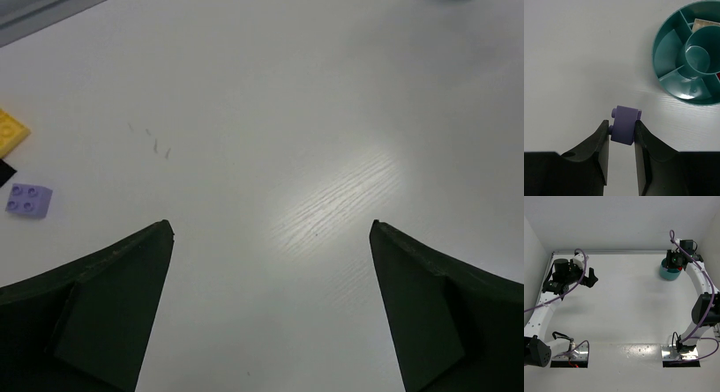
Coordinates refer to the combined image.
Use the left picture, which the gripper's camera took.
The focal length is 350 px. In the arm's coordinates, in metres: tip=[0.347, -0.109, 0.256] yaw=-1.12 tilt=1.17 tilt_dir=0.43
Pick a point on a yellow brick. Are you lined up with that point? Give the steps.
Yellow brick: at (10, 132)
Going straight down, the gripper lands at: (265, 270)
Offset right in the image ≈ -0.291 m
Offset up in the image ≈ 0.150 m
Image right, in the arm's axes = (cos(yaw), sin(yaw)) = (cos(-1.12), sin(-1.12)) = (0.436, -0.900)
Image up, in the arm's axes = (-sin(yaw), cos(yaw)) = (0.900, 0.436)
Move = offset right × image right + offset up × image up = -0.291 × (0.436, -0.900) + 0.150 × (0.900, 0.436) = (0.008, 0.327) m
New position = tip + move = (0.347, -0.109) + (0.008, 0.327) = (0.355, 0.218) m
Length of the move = √(0.008² + 0.327²) = 0.327 m
Lined up (within 0.02 m)? 0.327 ≥ 0.02, so no
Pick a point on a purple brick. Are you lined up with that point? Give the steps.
Purple brick: at (28, 198)
Going straight down, the gripper lands at: (265, 270)
Offset right in the image ≈ -0.252 m
Offset up in the image ≈ 0.072 m
Image right, in the arm's axes = (cos(yaw), sin(yaw)) = (cos(-1.12), sin(-1.12)) = (0.436, -0.900)
Image up, in the arm's axes = (-sin(yaw), cos(yaw)) = (0.900, 0.436)
Move = offset right × image right + offset up × image up = -0.252 × (0.436, -0.900) + 0.072 × (0.900, 0.436) = (-0.045, 0.258) m
New position = tip + move = (0.347, -0.109) + (-0.045, 0.258) = (0.302, 0.149) m
Length of the move = √((-0.045)² + 0.258²) = 0.262 m
Lined up (within 0.02 m)? 0.262 ≥ 0.02, so no
